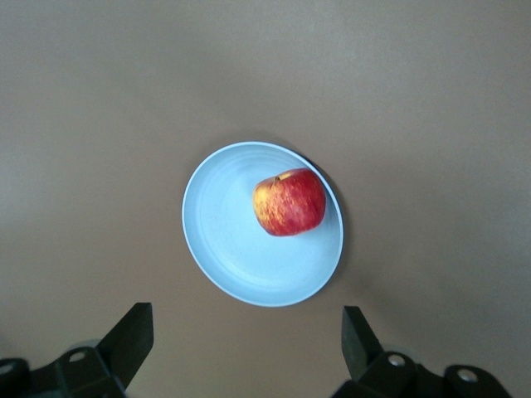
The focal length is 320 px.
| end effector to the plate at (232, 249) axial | 25cm |
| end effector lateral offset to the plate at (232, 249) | left by 4cm |
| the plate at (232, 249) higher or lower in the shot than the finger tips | higher |
